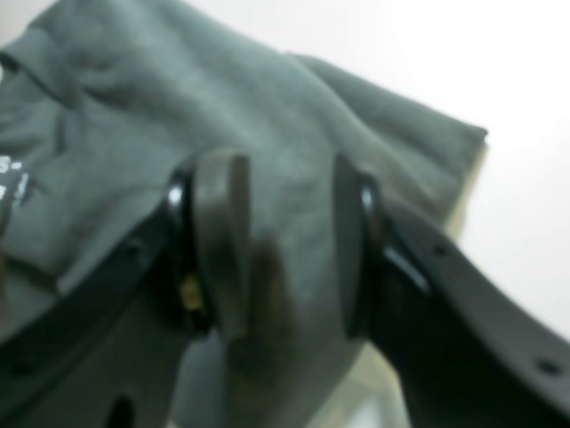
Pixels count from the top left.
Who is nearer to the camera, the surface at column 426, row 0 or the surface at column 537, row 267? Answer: the surface at column 537, row 267
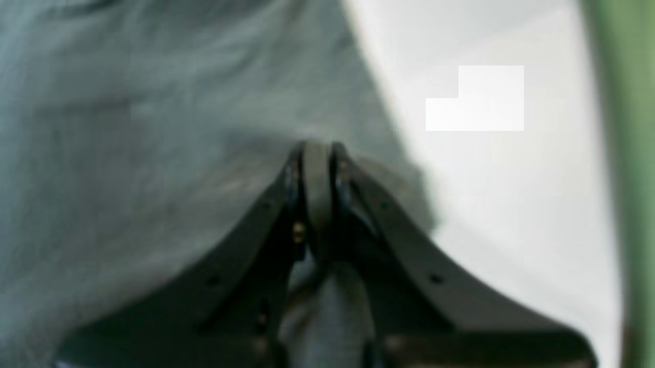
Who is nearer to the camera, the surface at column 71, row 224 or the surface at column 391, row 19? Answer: the surface at column 71, row 224
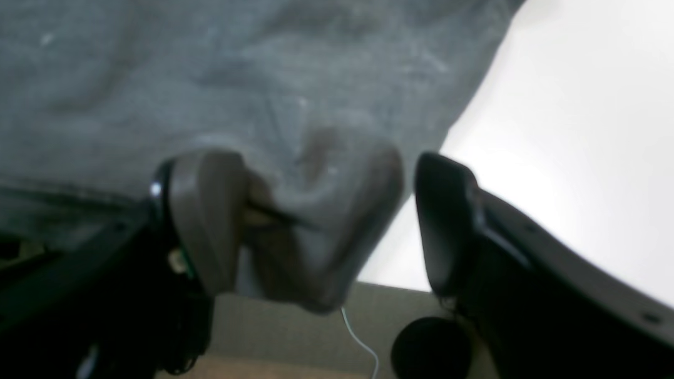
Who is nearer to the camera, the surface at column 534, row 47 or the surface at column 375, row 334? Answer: the surface at column 534, row 47
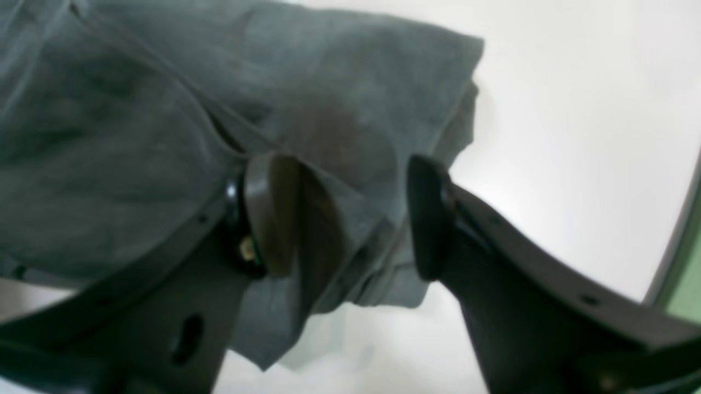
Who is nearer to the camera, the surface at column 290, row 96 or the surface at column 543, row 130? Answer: the surface at column 290, row 96
